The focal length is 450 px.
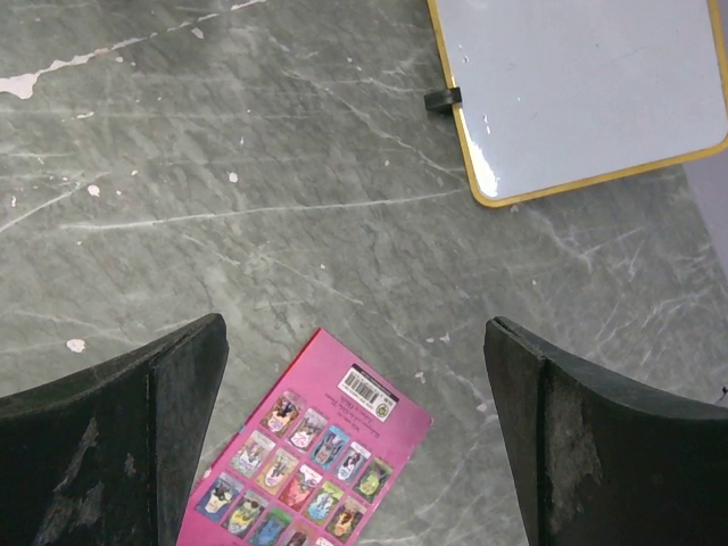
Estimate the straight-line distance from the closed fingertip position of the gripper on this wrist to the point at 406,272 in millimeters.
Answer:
247

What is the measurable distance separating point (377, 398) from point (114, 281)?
21.8cm

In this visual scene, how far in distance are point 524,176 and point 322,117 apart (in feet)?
0.59

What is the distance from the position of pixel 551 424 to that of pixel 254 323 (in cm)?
27.8

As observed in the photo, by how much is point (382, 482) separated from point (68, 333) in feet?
0.86

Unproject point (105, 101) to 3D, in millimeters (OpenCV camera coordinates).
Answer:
(-188, -118, 311)

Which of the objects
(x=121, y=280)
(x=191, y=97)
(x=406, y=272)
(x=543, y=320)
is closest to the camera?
(x=121, y=280)

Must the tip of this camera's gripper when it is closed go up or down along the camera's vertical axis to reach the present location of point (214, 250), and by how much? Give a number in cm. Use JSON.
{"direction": "up", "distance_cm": 3.1}

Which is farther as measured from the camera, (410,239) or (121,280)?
(410,239)

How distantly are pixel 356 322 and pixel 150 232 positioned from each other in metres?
0.17

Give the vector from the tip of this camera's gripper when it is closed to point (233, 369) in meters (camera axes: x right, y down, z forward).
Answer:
(-0.102, 0.058, 0.187)

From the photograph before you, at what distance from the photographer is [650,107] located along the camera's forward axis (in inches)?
14.18

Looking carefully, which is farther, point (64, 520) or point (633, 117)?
point (633, 117)

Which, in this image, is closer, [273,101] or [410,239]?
[273,101]

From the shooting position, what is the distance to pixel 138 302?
1.032ft

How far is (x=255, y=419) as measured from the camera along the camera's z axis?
33.7 cm

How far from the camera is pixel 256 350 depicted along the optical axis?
1.127ft

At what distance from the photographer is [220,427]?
331mm

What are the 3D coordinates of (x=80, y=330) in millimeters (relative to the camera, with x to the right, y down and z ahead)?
(-199, 41, 301)

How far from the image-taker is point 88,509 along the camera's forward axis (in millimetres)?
73

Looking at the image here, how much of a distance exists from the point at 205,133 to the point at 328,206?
10.8 cm

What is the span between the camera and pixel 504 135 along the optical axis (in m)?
0.39

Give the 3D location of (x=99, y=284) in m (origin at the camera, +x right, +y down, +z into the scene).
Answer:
(-0.188, 0.010, 0.306)

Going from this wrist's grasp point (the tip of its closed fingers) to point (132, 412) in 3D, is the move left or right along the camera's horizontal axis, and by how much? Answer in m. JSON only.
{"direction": "left", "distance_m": 0.044}

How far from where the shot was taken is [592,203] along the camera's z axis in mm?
480

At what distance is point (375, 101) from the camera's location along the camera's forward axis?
1.277ft

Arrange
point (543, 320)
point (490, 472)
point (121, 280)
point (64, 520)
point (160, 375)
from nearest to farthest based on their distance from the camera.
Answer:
point (64, 520)
point (160, 375)
point (121, 280)
point (490, 472)
point (543, 320)
